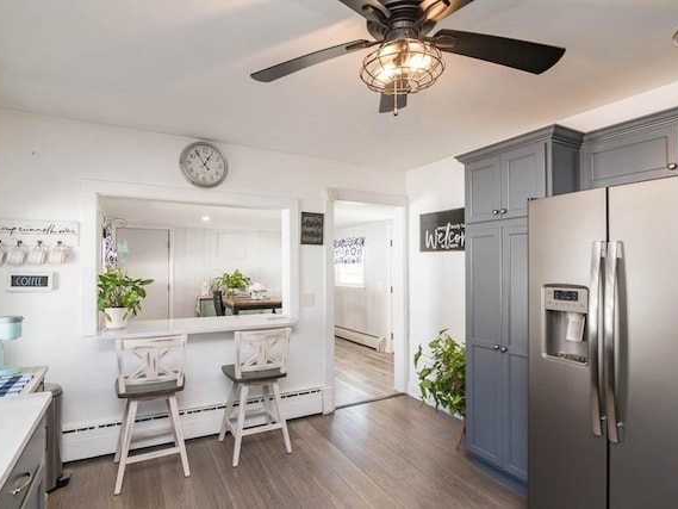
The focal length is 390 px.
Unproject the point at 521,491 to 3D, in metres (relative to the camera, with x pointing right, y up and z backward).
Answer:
(1.11, -1.44, -2.39)

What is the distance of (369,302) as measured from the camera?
21.8 ft

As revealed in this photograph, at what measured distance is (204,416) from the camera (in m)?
3.08

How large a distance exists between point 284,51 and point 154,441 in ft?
9.26

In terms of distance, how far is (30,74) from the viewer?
2.01 m

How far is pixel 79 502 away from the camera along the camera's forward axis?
2.20 metres

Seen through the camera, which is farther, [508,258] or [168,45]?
[508,258]

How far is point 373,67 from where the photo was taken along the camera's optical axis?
187 cm

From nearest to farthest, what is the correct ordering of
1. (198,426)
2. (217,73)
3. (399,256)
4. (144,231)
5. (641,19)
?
(641,19) → (217,73) → (198,426) → (399,256) → (144,231)

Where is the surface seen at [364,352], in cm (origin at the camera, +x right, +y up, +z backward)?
(39, -155, -615)

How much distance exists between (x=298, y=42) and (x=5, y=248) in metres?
2.28

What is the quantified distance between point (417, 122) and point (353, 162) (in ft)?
3.64

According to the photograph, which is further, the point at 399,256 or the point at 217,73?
the point at 399,256

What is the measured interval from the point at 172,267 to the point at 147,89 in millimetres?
5603

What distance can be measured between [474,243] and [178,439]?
7.81 feet

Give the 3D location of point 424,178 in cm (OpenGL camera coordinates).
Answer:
(87, 77, -395)

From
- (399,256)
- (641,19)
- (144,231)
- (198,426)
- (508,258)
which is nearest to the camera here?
(641,19)

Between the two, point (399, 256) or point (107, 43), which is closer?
point (107, 43)

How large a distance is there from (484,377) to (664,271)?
1312 millimetres

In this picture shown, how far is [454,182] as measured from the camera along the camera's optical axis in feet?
11.9

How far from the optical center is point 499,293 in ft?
8.24

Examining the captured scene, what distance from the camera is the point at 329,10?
152 centimetres

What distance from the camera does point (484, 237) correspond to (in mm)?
2644
